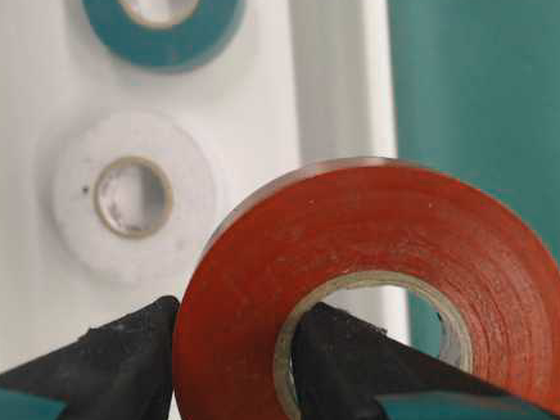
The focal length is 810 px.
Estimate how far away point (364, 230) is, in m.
0.140
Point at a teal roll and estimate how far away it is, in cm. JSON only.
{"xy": [177, 46], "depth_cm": 36.0}
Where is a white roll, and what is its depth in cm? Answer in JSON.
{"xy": [138, 198], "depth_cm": 38.1}
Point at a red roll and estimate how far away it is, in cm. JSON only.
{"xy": [350, 221], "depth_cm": 13.9}
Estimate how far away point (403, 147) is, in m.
0.365
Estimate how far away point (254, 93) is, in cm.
37.4
